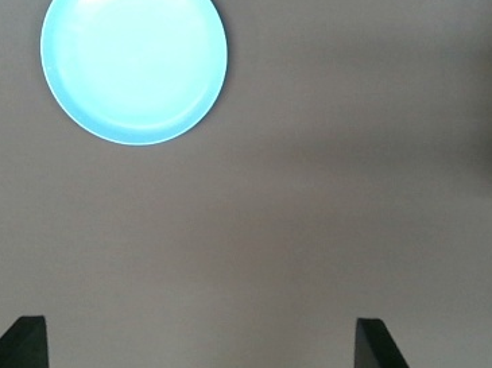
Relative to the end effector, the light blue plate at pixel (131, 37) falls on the left.
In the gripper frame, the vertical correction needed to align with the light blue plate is 14.3 cm up.
